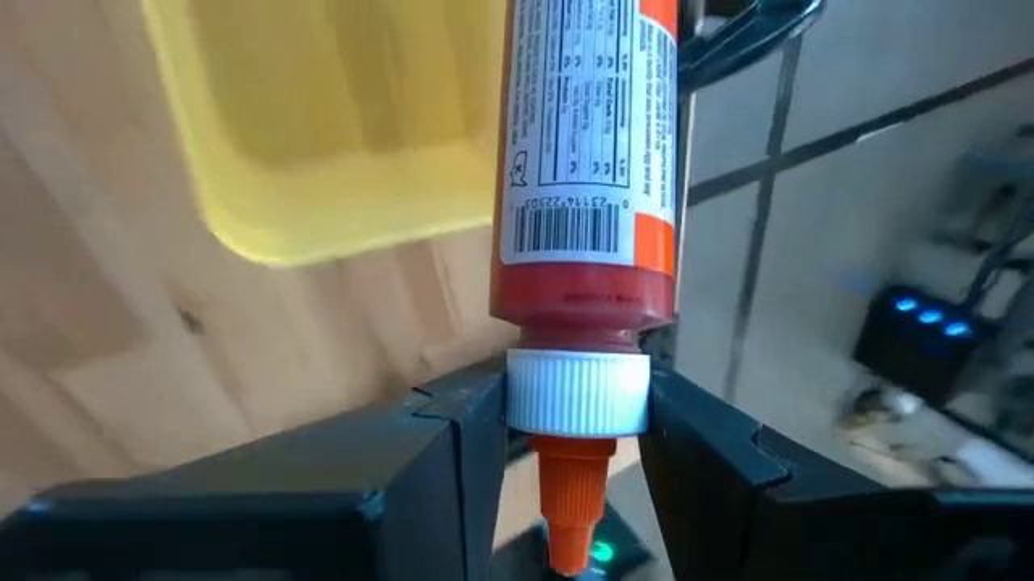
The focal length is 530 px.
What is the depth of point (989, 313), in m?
2.706
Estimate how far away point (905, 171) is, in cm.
227.5
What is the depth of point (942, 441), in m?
3.584
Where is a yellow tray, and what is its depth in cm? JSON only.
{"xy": [332, 91], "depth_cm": 19.5}
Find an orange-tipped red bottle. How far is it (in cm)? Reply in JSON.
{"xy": [584, 250], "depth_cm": 8.6}
